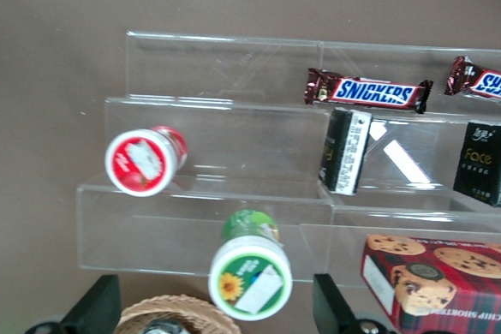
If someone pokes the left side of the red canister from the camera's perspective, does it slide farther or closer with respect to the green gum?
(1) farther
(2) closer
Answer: 2
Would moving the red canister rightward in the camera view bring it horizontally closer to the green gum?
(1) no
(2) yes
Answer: 2
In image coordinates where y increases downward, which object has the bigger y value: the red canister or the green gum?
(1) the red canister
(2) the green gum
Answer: 2
